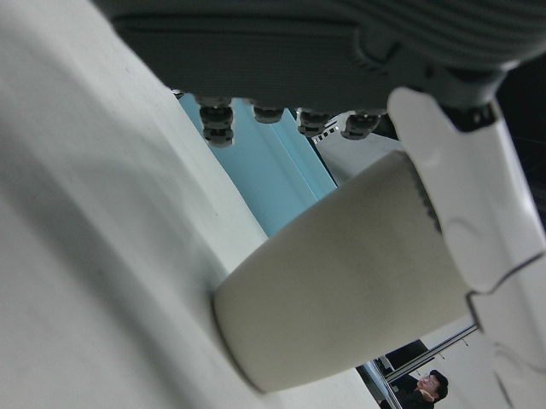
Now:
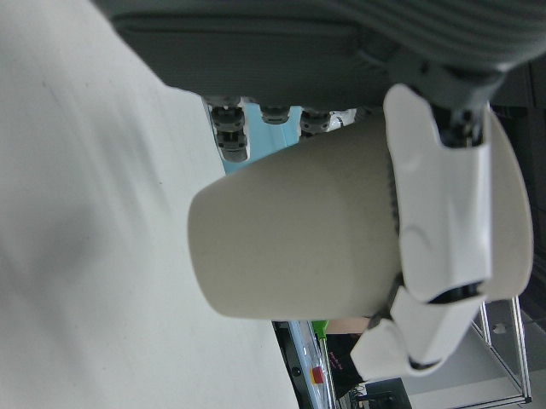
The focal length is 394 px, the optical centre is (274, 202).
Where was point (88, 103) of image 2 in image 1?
[155, 156]
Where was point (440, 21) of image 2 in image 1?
on the gripper
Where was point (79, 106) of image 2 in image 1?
[154, 162]
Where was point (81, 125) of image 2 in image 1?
[164, 181]
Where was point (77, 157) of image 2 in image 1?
[178, 214]
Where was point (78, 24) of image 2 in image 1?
[112, 78]
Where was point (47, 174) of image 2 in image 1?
[176, 241]
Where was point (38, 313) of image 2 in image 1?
[240, 380]
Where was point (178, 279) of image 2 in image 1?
hidden
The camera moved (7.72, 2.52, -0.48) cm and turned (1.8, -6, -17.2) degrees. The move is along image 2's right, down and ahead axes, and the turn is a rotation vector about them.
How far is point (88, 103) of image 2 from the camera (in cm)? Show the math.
In image 1: (155, 156)
Lens distortion: small
With the camera's turn undone = (155, 156) rotated by (-1.8, 6, 17.2) degrees = (215, 143)
Shift in x = 215 - 88 = 127 px
Pixels from centre = 215 - 274 = -59 px
Depth = (focal length × move right - pixels from centre × move ahead) / shift = (394 × 7.72 - (-59) × (-0.48)) / 127 = (3041.68 - 28.32) / 127 = 3013.36 / 127 = 23.7 cm
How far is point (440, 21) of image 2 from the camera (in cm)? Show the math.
In image 1: it moves with the camera, so can't triangulate
Depth ≈ 5.9 cm
